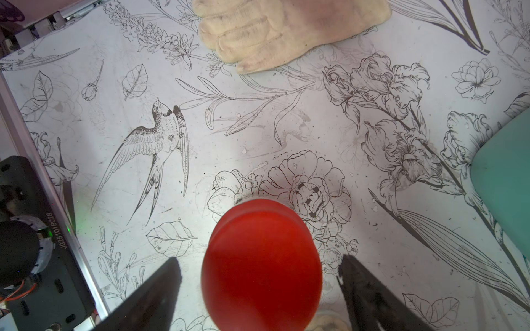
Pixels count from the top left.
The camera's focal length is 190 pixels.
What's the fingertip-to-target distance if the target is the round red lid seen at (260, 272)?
0.2 centimetres from the fingertips.
